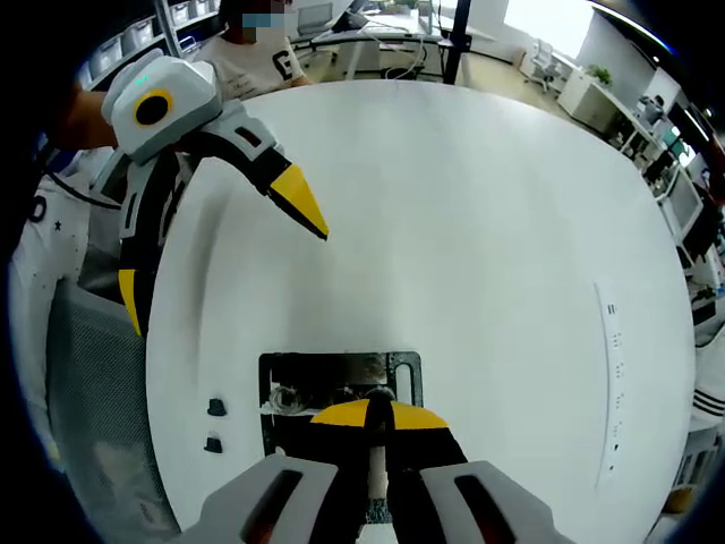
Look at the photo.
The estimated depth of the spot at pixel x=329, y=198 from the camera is 24.7 cm.
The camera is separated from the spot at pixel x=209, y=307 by 20.6 cm.
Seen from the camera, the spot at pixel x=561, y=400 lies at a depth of 17.3 cm.
